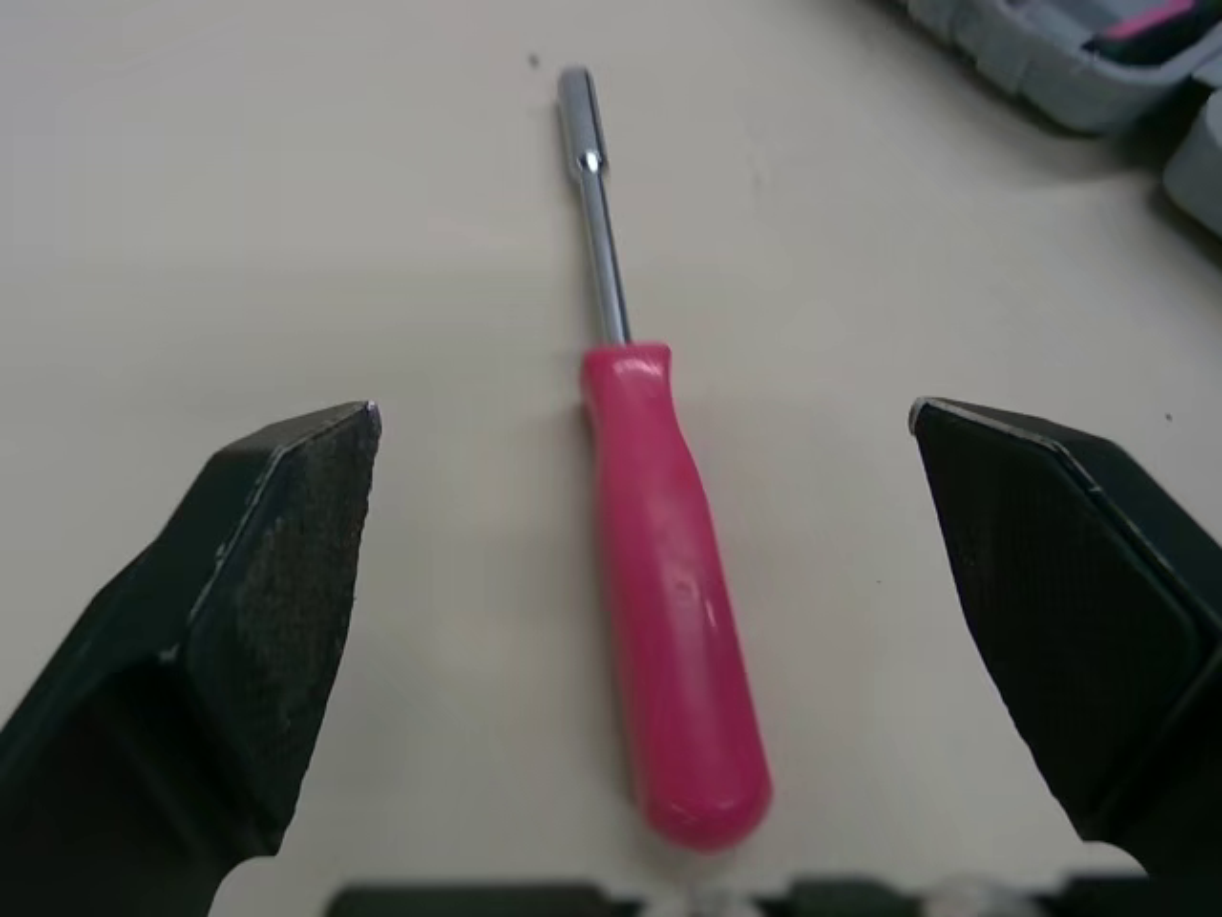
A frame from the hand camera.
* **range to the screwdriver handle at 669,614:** 127 millimetres.
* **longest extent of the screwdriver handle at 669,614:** 95 millimetres.
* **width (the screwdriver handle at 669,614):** 21 millimetres.
